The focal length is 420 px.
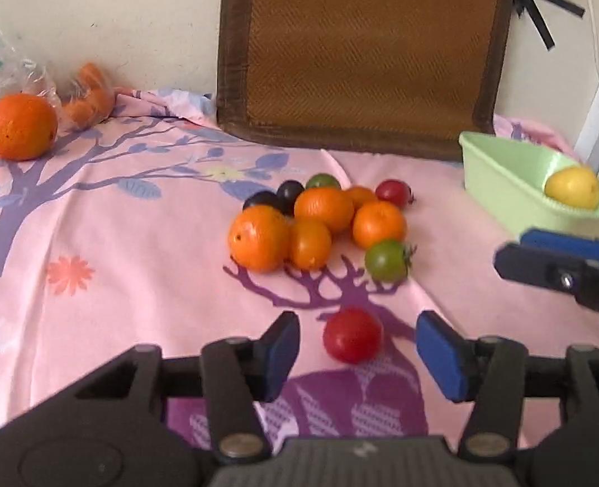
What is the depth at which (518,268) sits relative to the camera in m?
0.17

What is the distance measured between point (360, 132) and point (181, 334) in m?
0.35

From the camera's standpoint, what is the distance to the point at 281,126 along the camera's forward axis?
458 mm

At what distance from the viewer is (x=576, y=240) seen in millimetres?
183

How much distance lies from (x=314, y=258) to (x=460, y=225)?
0.16 m

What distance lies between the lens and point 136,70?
455 mm

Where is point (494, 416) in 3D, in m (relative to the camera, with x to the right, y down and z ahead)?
(0.034, 0.032, 0.064)

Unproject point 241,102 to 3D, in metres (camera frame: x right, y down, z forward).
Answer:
(-0.075, -0.170, 0.487)

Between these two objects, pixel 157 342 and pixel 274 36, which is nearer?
pixel 157 342

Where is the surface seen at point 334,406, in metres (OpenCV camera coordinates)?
(0.015, 0.076, 0.183)

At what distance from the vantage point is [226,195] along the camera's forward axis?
12.69 inches

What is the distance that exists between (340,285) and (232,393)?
0.18 metres

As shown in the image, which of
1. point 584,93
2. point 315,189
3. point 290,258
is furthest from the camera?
point 584,93

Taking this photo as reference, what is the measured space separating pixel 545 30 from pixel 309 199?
517mm

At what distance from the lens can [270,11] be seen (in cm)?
43.2

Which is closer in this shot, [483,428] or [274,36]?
[483,428]

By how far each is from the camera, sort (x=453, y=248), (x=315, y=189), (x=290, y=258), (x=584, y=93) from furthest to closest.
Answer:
(x=584, y=93) > (x=453, y=248) > (x=315, y=189) > (x=290, y=258)

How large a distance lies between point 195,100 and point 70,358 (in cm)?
35.8

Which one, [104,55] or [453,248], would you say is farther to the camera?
[104,55]

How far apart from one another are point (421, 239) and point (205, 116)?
0.948 ft

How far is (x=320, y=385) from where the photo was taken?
19.1cm

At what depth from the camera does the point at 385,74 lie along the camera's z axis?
49.1 centimetres

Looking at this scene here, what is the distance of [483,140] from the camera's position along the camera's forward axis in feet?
1.34
